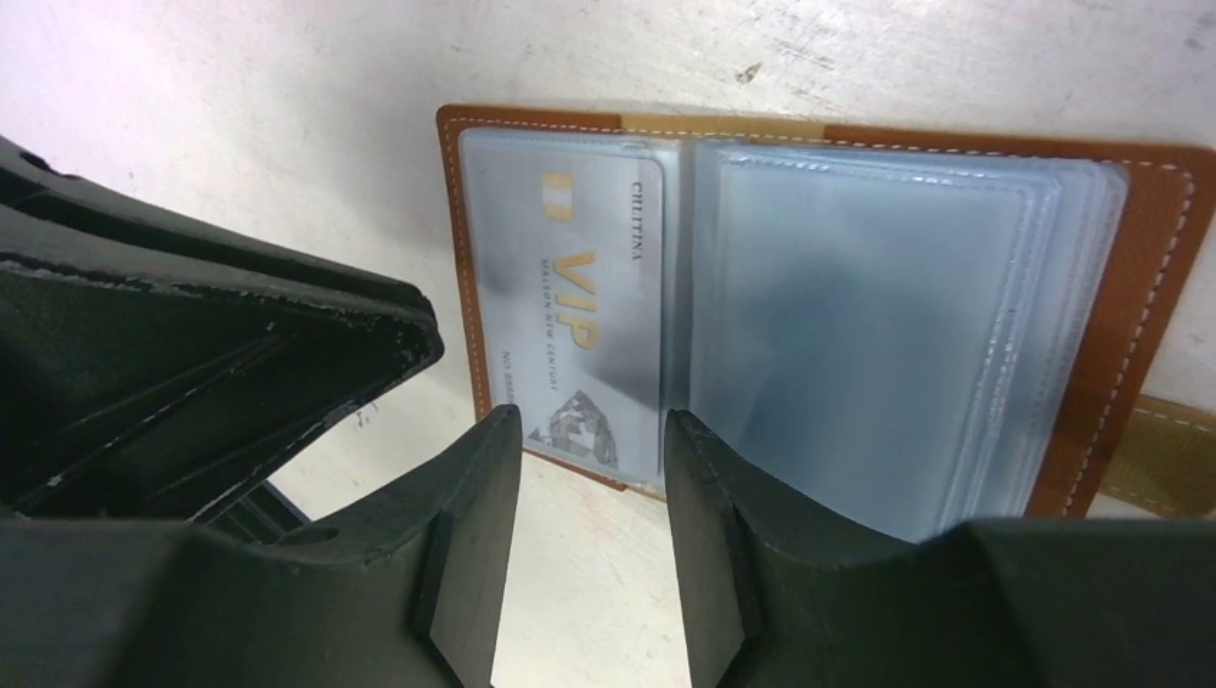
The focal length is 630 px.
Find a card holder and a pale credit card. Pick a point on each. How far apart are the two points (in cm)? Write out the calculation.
Card holder: at (892, 307), depth: about 11.4 cm
Pale credit card: at (564, 189), depth: about 14.9 cm
Offset in the image plane: about 6.9 cm
Depth offset = 14.9 - 11.4 = 3.5 cm
Straight-line distance = sqrt(offset in the image plane^2 + depth offset^2) = sqrt(6.9^2 + 3.5^2) = 7.7 cm
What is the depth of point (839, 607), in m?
0.048
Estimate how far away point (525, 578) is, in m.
0.243
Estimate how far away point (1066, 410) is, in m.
0.109
